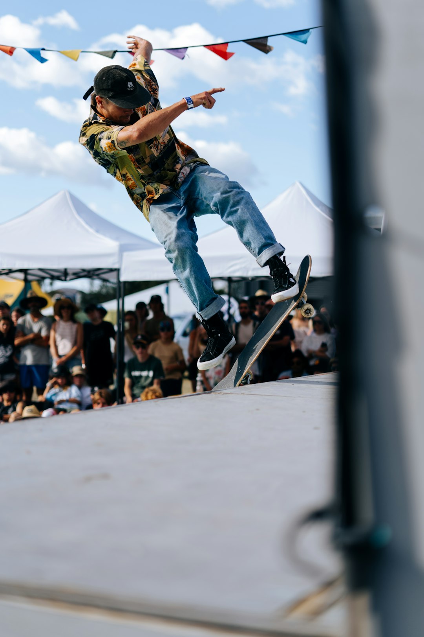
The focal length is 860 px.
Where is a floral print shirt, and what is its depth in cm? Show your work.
Location: (143, 157)
Edges: (129, 67), (161, 194)
Size in pixels = sqrt((161 - 129)**2 + (194 - 67)**2) = 131 px
True size ~ 63.9 cm
Distance from the camera = focal length * true size / size in pixels = 860 * 63.9 / 131 = 419.5 cm
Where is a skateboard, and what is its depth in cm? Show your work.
Location: (268, 330)
Edges: (215, 391), (310, 257)
Size in pixels = sqrt((310 - 215)**2 + (391 - 257)**2) = 164 px
True size ~ 82.4 cm
Distance from the camera = focal length * true size / size in pixels = 860 * 82.4 / 164 = 432.1 cm
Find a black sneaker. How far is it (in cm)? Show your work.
Location: (215, 342)
Edges: (209, 369), (218, 313)
Size in pixels = sqrt((218 - 209)**2 + (369 - 313)**2) = 57 px
True size ~ 28.0 cm
Distance from the camera = focal length * true size / size in pixels = 860 * 28.0 / 57 = 422.5 cm
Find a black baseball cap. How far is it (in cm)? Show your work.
Location: (119, 87)
Edges: (95, 78), (150, 99)
Size in pixels = sqrt((150 - 95)**2 + (99 - 78)**2) = 59 px
True size ~ 27.0 cm
Distance from the camera = focal length * true size / size in pixels = 860 * 27.0 / 59 = 393.6 cm
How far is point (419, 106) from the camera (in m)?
2.019
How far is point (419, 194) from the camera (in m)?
2.021
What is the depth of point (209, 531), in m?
2.142
